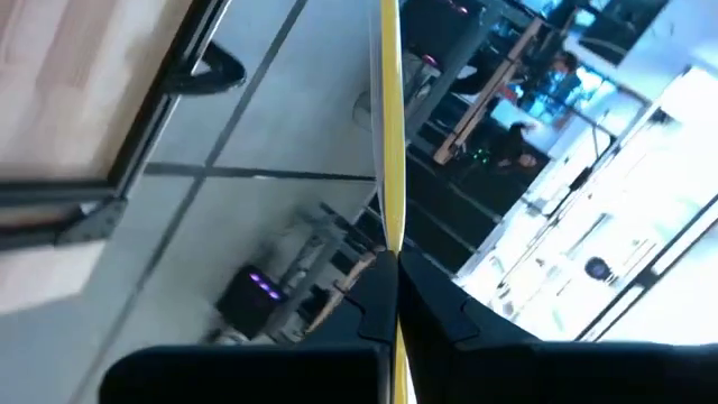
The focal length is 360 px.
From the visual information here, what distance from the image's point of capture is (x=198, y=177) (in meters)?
2.042

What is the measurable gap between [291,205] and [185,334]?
1420mm

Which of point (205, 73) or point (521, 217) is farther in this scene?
point (521, 217)

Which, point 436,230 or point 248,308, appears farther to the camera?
point 436,230

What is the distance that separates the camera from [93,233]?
42.4cm

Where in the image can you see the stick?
(388,213)

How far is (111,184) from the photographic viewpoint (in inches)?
16.22

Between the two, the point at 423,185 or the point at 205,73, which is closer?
the point at 205,73

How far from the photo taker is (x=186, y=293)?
276.6 cm

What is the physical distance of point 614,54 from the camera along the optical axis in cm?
280.5

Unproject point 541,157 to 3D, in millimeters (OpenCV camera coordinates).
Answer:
(1580, -409, 3272)

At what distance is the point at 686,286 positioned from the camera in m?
3.366

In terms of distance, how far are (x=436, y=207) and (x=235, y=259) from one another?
76.30 inches

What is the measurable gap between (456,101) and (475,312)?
325.9 centimetres

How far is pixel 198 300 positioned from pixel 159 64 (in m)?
2.968

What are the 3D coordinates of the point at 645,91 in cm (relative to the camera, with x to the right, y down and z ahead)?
(243.0, -97.0, 313.3)

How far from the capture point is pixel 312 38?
2.068m

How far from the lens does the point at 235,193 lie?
7.996 ft
